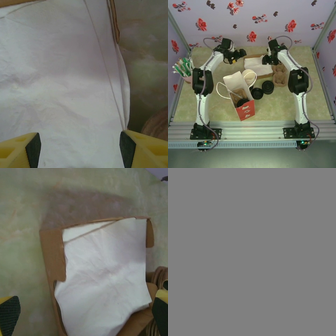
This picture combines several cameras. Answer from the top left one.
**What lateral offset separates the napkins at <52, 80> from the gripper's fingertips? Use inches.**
1.1 inches left

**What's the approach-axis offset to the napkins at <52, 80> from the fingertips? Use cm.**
Roughly 6.3 centimeters

